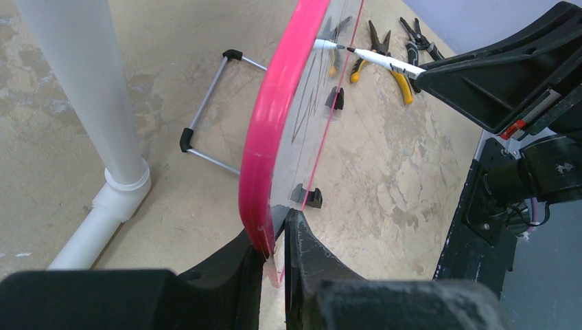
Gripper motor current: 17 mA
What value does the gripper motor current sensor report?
The gripper motor current sensor reports 17 mA.
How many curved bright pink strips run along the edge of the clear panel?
There is one curved bright pink strip along the edge of the clear panel.
What is the Euclidean distance between the spot at pixel (541,254) and the white pipe near (75,89)?
roughly 66.1 cm
Depth to the spot at pixel (510,104), please.
roughly 23.9 cm
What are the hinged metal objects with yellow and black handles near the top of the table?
They appear to be pliers or similar hand tools.
Is the spot at pixel (89,177) nearer to the camera than the white pipe near (75,89), or the other way round?
the white pipe near (75,89)
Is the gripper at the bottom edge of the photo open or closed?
The gripper appears to be closed, with its fingers close together around the pink-edged object.
